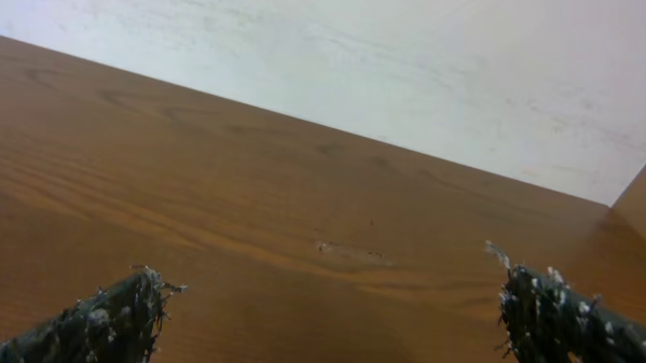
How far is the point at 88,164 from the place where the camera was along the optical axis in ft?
1.215

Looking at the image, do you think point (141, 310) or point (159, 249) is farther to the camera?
point (159, 249)

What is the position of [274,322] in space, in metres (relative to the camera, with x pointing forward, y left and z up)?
(0.275, 0.038, -0.110)

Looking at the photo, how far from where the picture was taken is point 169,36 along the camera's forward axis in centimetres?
56.0

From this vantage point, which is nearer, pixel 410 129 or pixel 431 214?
pixel 431 214

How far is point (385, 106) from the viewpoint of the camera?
1.945 feet

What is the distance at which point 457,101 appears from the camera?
0.580m

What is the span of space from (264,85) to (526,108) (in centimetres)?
44.0

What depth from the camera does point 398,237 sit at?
0.407 meters

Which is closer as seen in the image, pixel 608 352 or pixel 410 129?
pixel 608 352

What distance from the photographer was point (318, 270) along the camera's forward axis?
1.091ft

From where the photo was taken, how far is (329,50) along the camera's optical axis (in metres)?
0.554

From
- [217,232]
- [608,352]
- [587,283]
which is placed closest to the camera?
[608,352]

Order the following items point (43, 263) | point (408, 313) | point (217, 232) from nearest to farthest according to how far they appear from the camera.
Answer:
1. point (43, 263)
2. point (408, 313)
3. point (217, 232)

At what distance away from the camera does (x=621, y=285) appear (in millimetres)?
448

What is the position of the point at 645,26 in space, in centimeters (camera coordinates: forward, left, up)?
(50.6, -47.3, 22.8)

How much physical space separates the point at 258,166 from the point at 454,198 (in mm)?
292

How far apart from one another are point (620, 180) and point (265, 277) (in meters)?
0.677

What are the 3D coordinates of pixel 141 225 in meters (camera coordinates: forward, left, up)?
(0.321, 0.167, -0.041)

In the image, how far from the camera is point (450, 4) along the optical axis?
0.510 meters

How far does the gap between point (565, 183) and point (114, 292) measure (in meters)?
0.748

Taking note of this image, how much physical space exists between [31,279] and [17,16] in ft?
1.790

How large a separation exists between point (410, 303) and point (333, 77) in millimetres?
383
